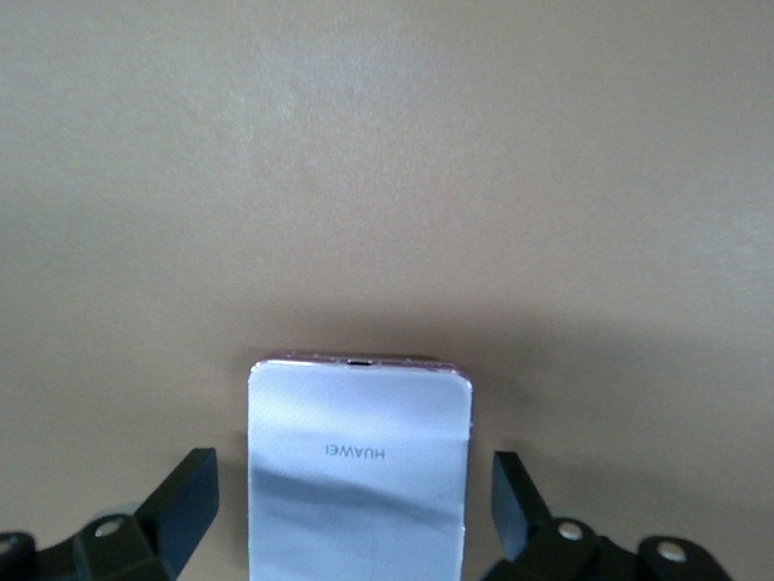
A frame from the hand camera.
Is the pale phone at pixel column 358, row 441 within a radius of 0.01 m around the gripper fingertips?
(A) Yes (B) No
(B)
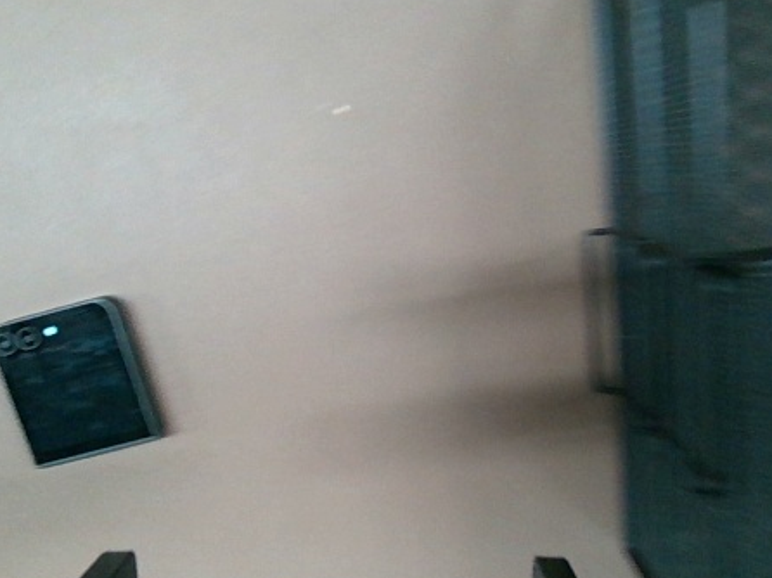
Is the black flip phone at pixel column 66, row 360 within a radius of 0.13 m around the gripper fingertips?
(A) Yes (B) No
(B)
